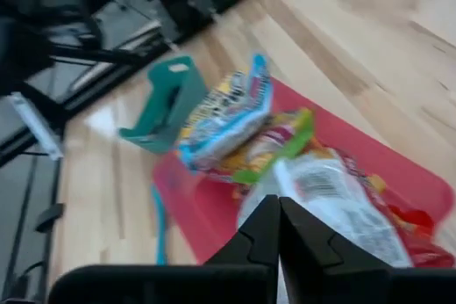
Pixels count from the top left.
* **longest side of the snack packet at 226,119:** 11.0 cm
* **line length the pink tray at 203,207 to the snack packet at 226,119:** 14.5 cm
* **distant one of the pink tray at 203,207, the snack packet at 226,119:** The pink tray
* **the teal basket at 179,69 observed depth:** 48.4 cm
